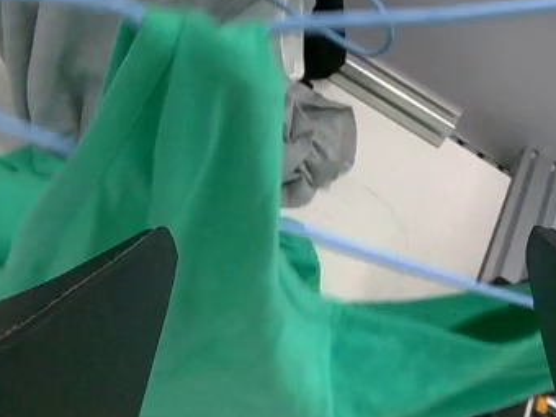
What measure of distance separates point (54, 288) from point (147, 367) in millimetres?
36

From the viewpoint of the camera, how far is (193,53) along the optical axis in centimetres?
15.7

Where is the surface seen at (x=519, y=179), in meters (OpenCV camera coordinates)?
(0.292, -0.035, 0.749)

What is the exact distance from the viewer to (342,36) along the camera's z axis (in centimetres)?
71.6

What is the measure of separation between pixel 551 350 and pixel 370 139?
23.74 inches

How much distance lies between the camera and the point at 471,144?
801 mm

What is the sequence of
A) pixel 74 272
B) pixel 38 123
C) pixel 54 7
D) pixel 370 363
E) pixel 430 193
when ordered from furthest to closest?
pixel 430 193
pixel 38 123
pixel 54 7
pixel 370 363
pixel 74 272

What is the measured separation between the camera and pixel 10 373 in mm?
87

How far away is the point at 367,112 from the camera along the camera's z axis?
0.739 metres

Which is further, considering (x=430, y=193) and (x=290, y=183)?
(x=430, y=193)

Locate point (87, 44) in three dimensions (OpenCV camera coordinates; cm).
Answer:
(-12.6, -10.9, 43.7)

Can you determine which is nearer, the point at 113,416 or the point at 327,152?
the point at 113,416

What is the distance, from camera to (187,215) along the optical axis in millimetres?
188

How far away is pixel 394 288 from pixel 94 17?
0.374m

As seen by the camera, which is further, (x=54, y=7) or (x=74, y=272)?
(x=54, y=7)

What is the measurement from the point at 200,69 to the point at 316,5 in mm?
510

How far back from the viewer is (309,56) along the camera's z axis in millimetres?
697

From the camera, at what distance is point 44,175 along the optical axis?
500mm

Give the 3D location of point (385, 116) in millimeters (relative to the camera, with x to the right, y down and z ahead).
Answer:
(126, -108, 743)

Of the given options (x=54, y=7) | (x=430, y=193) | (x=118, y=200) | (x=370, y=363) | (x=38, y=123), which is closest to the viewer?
(x=118, y=200)

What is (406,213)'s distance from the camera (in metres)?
0.681

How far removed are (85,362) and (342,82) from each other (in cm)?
66.4

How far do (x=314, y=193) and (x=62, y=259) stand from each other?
0.459 metres
